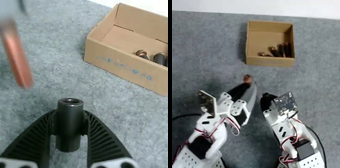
Question: In terms of distance to the camera, which is greater: the black sleeve located at (69, 121) or the spot at (164, 113)?
Answer: spot at (164, 113)

Question: From this vantage point, how far off is the spot at (51, 118) (inches)? Roughly is fine.
Answer: 4

Question: What is the distance between the camera and the spot at (81, 34) (inches)? Roughly is fine.
Answer: 13

Question: What depth does the camera see the spot at (59, 83) at (inches)? Roughly is fine.
Answer: 10

Question: Estimate depth: the spot at (131, 111). [inches] Roughly is fine.
Answer: 9

Question: Is the separation between the spot at (127, 112) and the camera under 7 inches?
Answer: No.

Question: Say the depth of the spot at (130, 111). [inches] Roughly is fine.
Answer: 9

